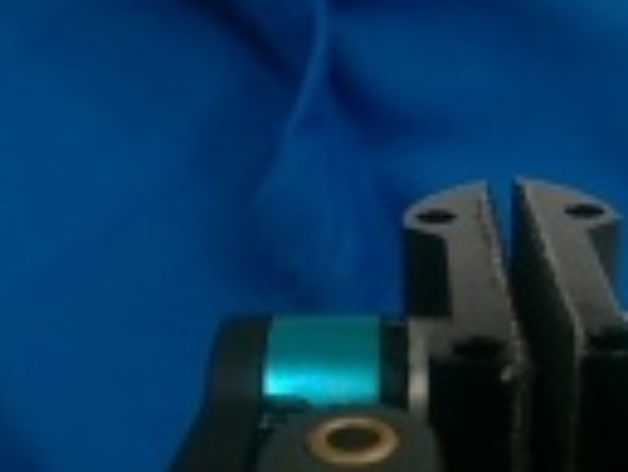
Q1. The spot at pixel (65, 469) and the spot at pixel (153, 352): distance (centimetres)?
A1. 2.4 cm

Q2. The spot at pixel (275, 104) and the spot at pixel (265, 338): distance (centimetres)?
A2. 11.7 cm

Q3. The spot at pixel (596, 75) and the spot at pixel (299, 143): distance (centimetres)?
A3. 5.1 cm

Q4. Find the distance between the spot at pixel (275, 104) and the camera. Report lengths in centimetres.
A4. I'd estimate 20.1 cm.

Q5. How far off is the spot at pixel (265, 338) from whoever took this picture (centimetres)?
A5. That's 8.9 cm.

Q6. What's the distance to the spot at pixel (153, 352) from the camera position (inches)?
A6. Maybe 7.0 in.

